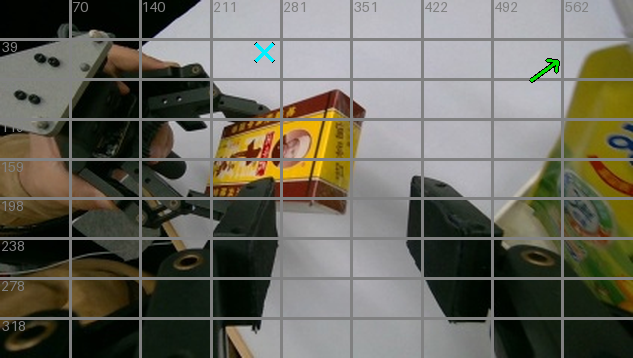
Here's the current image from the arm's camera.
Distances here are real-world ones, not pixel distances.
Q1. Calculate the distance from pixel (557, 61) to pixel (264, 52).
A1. 32.5 cm.

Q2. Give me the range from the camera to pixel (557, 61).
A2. 30.7 cm.

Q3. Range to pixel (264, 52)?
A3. 42.7 cm.

